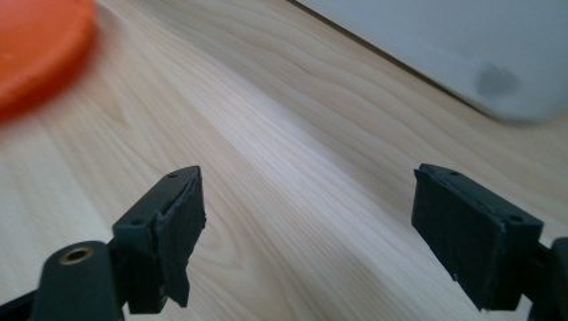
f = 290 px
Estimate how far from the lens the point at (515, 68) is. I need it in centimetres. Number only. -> 13.5
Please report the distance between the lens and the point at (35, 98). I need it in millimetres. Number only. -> 198
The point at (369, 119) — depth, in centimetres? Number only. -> 16.8
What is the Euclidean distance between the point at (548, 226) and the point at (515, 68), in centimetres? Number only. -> 7.4
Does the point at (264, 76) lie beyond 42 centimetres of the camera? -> no
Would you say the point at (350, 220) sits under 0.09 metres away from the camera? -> no
